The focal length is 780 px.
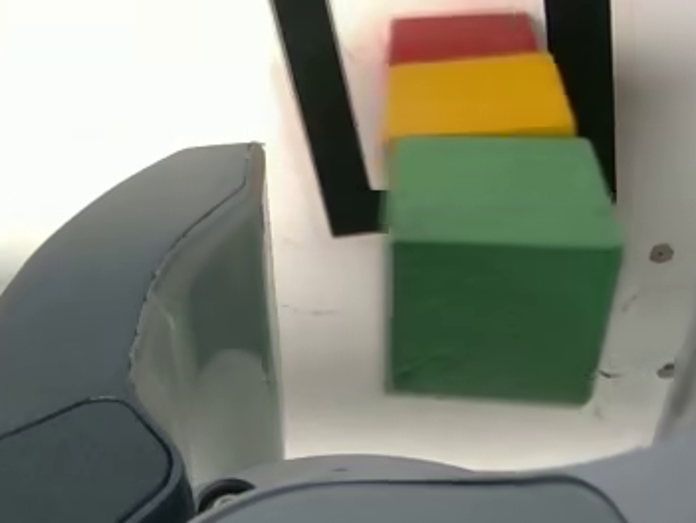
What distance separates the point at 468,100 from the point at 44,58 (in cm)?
15.3

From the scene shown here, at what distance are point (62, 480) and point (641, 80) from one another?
0.728ft

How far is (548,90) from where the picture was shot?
178 mm

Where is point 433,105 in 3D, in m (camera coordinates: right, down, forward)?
(0.019, -0.036, 0.180)

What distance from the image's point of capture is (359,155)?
0.870 ft

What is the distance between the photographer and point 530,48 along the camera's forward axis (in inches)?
8.19

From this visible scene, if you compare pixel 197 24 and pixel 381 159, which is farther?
pixel 381 159

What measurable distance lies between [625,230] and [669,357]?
0.202 feet

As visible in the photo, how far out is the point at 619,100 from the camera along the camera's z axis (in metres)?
0.247

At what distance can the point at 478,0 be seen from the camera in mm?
231

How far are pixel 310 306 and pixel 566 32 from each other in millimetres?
138

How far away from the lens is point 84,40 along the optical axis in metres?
0.247

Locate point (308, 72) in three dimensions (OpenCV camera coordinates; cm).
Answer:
(-1.3, -6.1, 24.8)

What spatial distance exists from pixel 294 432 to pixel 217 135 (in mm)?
151

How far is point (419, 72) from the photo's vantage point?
19.7cm

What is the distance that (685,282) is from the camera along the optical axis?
28.6 centimetres

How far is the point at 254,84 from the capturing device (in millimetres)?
252

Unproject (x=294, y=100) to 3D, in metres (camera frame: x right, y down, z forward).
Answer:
(-0.018, -0.054, 0.254)
